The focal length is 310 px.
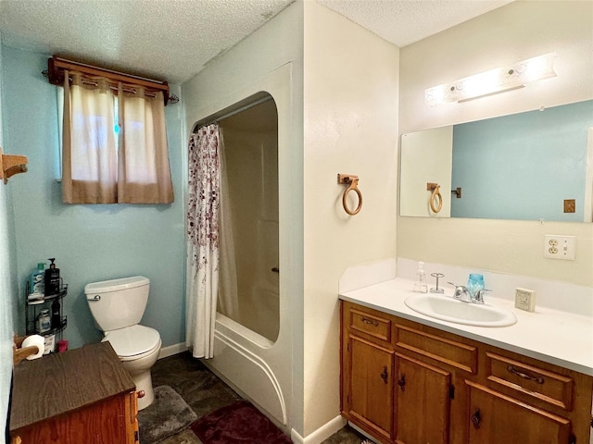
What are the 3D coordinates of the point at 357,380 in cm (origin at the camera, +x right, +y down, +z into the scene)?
(35, 91, 179)

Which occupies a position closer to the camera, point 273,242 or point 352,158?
point 352,158

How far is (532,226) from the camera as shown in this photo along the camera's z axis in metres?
1.60

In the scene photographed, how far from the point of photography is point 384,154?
6.82 ft

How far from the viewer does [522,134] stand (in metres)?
1.63

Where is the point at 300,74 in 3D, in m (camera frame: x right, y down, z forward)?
(0.02, -0.77, 1.62)

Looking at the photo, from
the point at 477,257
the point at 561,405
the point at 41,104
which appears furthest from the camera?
the point at 41,104

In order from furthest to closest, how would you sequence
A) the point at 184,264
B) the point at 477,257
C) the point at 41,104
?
the point at 184,264 > the point at 41,104 > the point at 477,257

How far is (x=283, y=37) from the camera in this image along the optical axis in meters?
1.71

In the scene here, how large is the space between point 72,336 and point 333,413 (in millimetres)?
1976

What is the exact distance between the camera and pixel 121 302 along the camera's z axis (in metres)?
2.26

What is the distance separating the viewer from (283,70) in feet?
5.63

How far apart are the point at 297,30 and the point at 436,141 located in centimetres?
107

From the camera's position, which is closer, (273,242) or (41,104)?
(41,104)

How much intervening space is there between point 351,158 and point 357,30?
0.76 m

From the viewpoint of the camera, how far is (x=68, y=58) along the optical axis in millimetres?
2219

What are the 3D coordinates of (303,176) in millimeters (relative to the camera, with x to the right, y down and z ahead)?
(36, -240, 1628)

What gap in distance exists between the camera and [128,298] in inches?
90.3

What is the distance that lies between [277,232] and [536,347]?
2.11 m

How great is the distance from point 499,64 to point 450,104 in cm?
30

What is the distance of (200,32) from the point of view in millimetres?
1912

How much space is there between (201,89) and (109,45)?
2.12 ft

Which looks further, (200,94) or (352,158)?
(200,94)
